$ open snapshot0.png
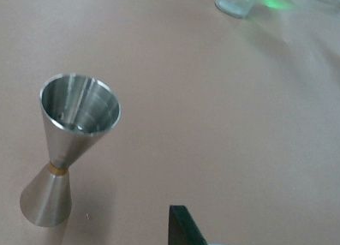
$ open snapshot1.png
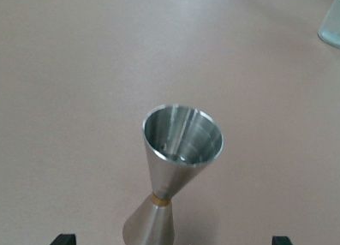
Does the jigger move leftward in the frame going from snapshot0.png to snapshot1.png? no
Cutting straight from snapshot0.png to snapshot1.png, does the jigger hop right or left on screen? right
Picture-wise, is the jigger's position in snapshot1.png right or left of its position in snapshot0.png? right
